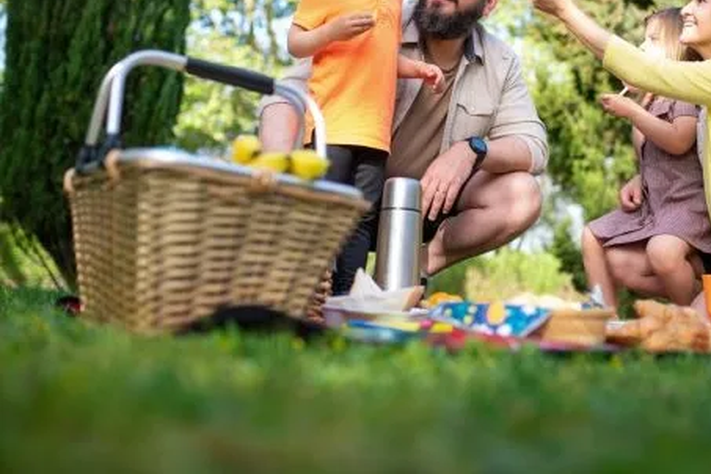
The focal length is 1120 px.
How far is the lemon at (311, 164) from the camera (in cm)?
243.0
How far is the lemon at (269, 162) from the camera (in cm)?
246.1
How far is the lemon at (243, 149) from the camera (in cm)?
257.4
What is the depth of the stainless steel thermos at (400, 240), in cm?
377.9
